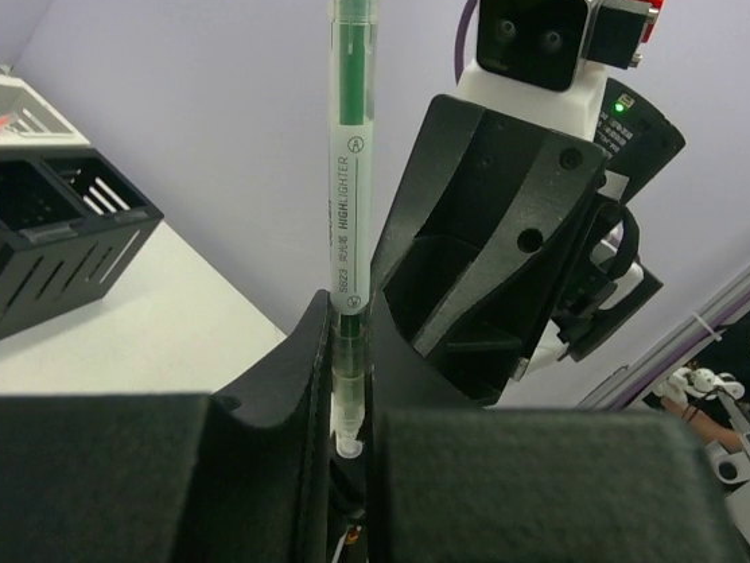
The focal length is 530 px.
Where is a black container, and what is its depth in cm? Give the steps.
Pixel: (26, 200)
Edge pixels: (50, 150), (50, 317)
Size in the image = 317 - 150 = 167 px
True size: about 15.9 cm
Depth = focal length * true size / size in the image = 530 * 15.9 / 167 = 50.5 cm
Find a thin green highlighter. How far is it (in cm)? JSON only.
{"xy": [358, 178], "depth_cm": 11.9}
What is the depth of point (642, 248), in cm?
72.0
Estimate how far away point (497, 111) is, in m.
0.20
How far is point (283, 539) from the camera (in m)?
0.07
